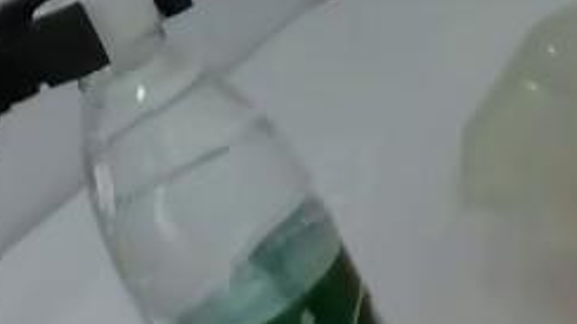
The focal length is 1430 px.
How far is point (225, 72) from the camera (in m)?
1.032
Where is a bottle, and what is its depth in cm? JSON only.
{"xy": [218, 235], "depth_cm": 38.4}
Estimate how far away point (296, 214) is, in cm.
39.0
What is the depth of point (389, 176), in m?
0.699
